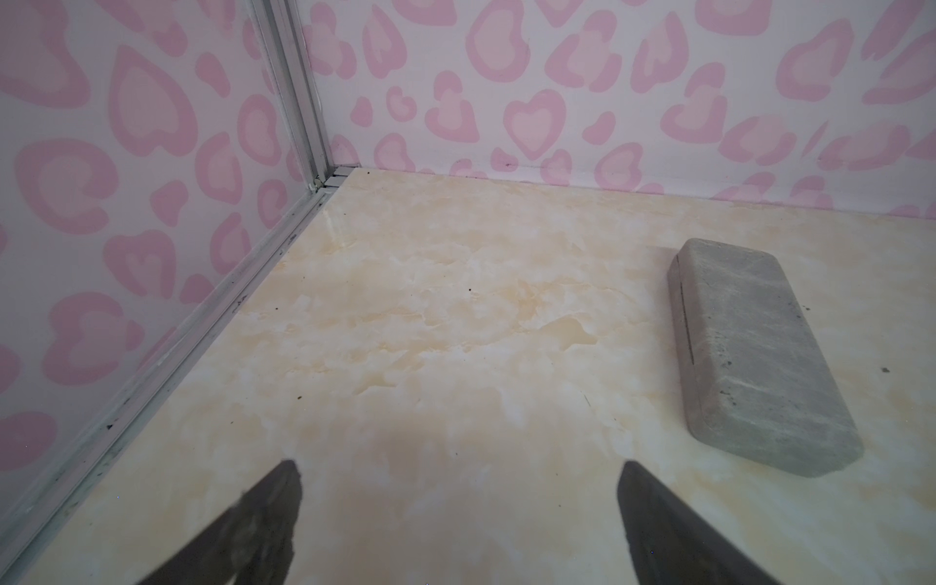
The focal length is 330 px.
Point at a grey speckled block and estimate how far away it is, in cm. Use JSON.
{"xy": [765, 407], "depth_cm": 17.4}
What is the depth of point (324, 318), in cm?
26.2
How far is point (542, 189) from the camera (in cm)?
40.1
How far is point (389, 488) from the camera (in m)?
0.180
